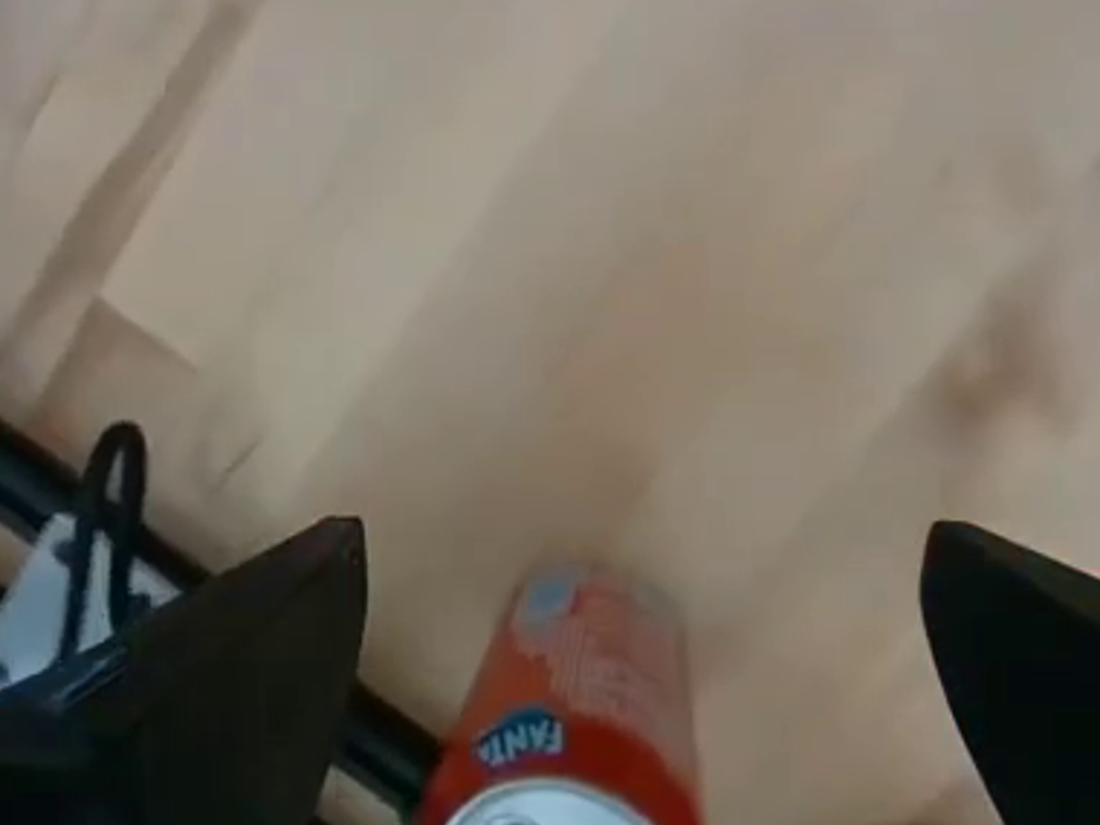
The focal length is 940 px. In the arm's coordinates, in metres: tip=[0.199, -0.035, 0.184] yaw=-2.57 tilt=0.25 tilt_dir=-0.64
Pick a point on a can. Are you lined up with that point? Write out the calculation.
Can: at (565, 771)
Going straight down, the gripper lands at: (618, 393)
Offset right in the image ≈ -0.009 m
Offset up in the image ≈ -0.068 m
Image right, in the arm's axes = (cos(yaw), sin(yaw)) = (cos(-2.57), sin(-2.57)) = (-0.841, -0.541)
Image up, in the arm's axes = (-sin(yaw), cos(yaw)) = (0.541, -0.841)
Move = offset right · image right + offset up · image up = -0.009 · (-0.841, -0.541) + (-0.068) · (0.541, -0.841) = (-0.029, 0.062) m
Goal = tip + move = (0.199, -0.035) + (-0.029, 0.062) = (0.170, 0.027) m
Distance to move = √((-0.029)² + 0.062²) = 0.068 m
Lined up (within 0.02 m)? 0.068 ≥ 0.02, so no
